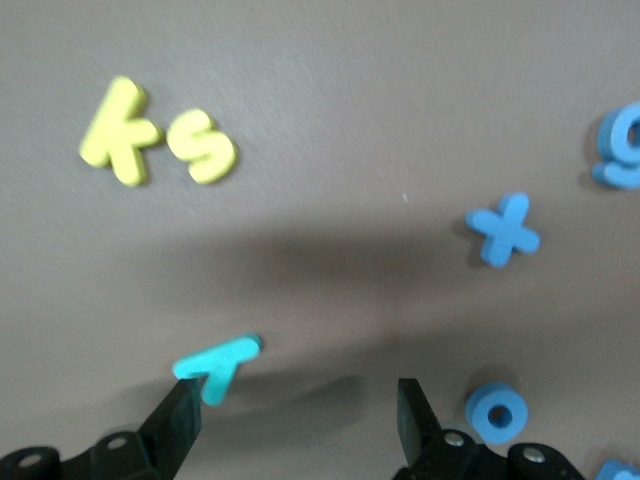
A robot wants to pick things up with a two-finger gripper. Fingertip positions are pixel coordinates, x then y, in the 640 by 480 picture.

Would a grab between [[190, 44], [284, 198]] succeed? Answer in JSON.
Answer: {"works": false, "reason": "slips"}

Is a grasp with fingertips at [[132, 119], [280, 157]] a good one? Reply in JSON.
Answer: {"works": false, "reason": "blocked"}

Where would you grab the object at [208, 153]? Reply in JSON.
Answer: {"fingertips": [[158, 65], [258, 221]]}

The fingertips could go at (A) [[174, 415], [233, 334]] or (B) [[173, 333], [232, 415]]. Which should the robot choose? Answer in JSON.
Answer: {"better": "B", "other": "slips"}

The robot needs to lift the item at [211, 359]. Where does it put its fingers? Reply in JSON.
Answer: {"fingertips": [[191, 411], [276, 324]]}

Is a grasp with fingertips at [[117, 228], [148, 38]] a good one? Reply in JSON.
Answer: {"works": true}

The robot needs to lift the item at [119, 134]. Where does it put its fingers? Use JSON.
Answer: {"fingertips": [[106, 199], [145, 64]]}

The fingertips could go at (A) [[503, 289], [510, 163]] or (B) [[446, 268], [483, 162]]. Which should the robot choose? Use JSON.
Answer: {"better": "A", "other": "slips"}

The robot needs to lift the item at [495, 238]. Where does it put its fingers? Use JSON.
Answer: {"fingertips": [[484, 279], [520, 174]]}

